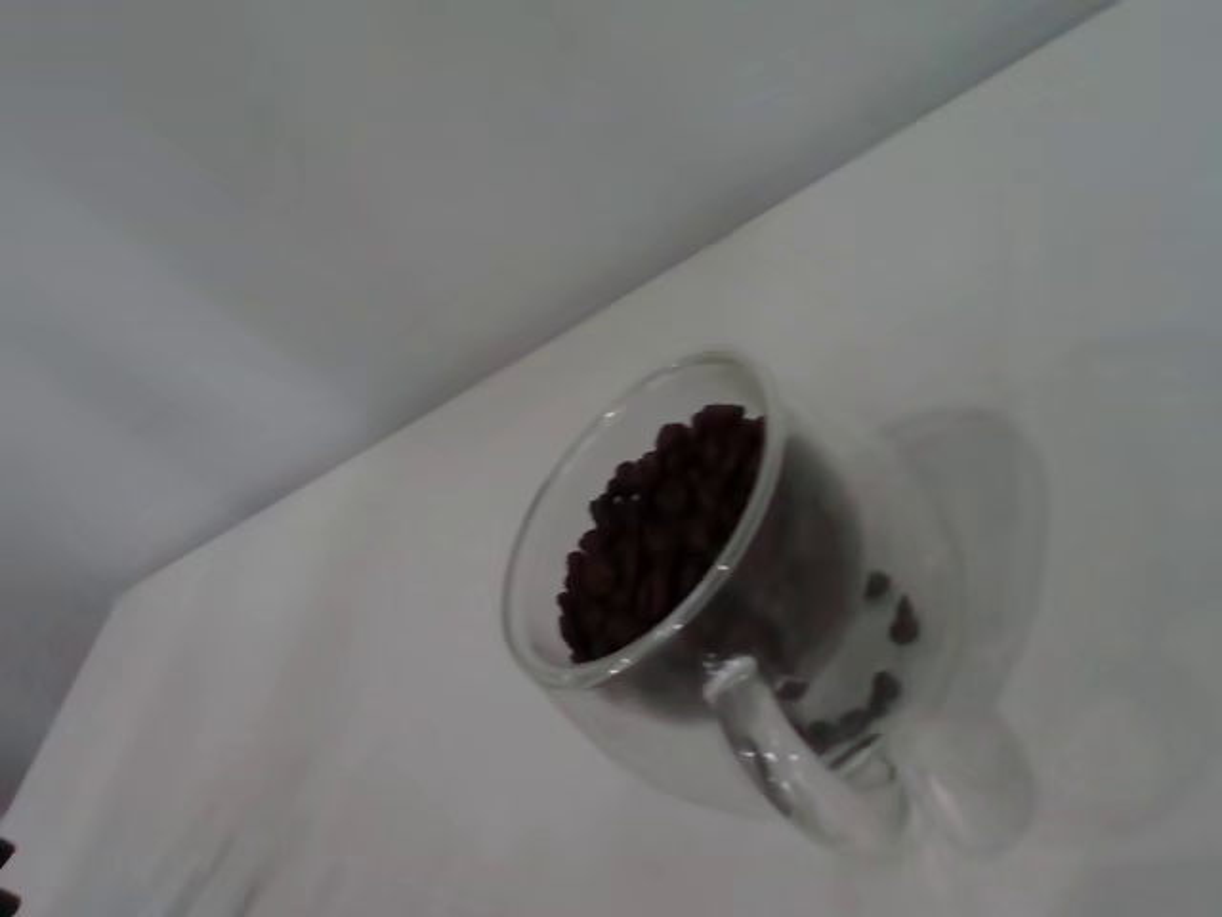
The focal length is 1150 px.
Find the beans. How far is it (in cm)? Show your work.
Location: (659, 522)
Opposite edges: (568, 647), (742, 410)
Apparent size = √((742 - 568)² + (647 - 410)²) = 294 px
True size ≈ 7.1 cm
Distance from the camera = focal length × true size / apparent size = 1150 × 7.1 / 294 = 27.8 cm
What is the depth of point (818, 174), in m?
0.483
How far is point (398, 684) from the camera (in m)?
0.486
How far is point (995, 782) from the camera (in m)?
0.251
